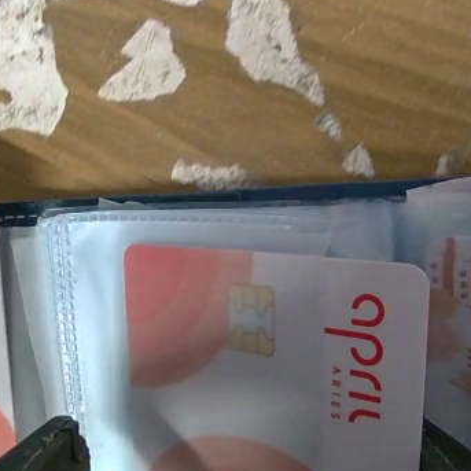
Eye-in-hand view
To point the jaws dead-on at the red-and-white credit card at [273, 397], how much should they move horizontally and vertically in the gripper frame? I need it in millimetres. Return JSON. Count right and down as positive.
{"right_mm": 6, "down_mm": -14}
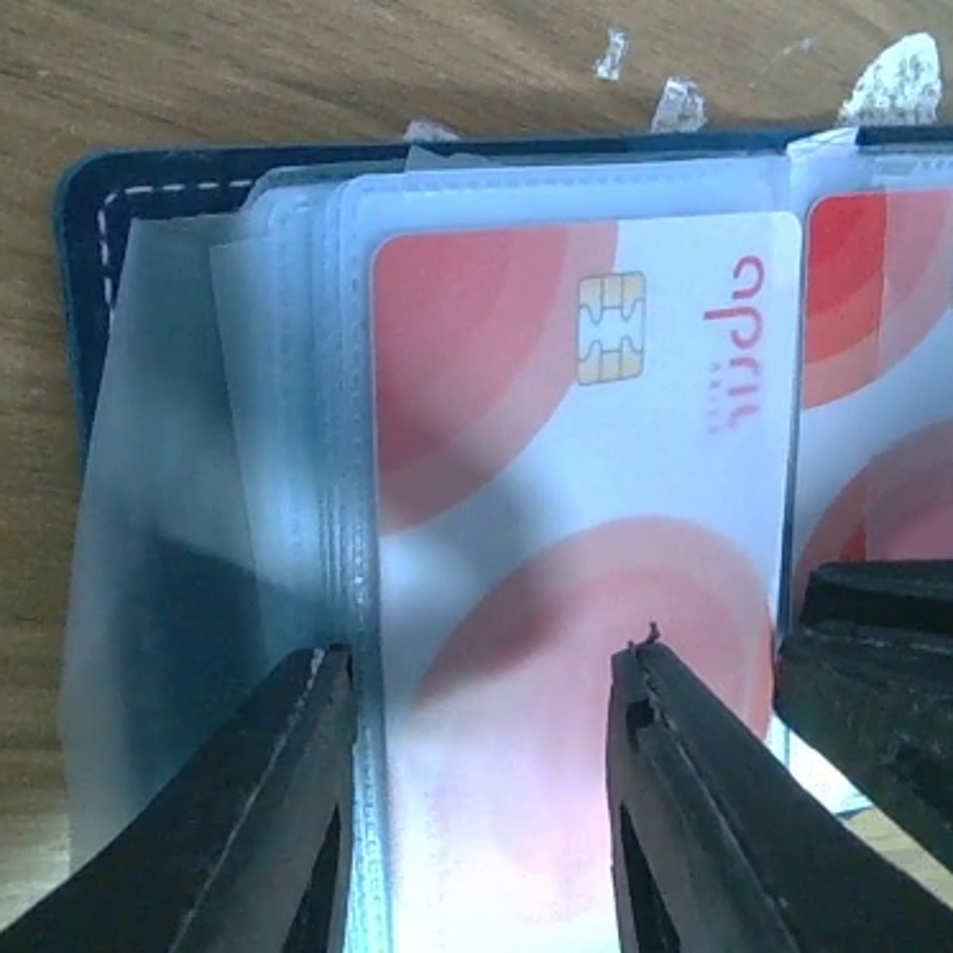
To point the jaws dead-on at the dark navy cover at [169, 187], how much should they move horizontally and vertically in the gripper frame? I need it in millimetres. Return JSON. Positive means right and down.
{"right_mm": -27, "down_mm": -47}
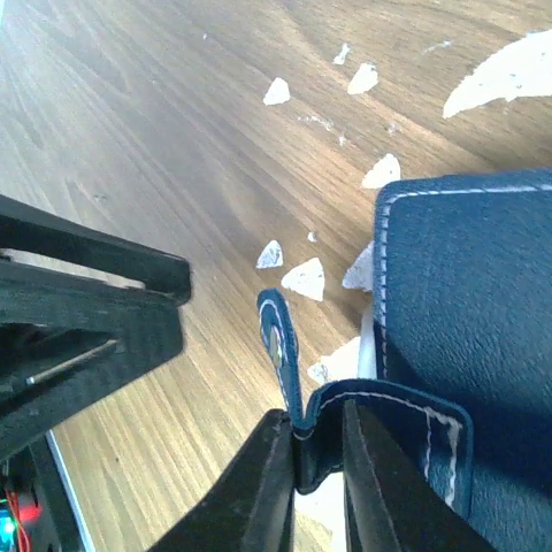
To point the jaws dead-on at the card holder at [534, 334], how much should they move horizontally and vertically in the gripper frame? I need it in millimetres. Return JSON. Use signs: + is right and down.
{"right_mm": 39, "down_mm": -26}
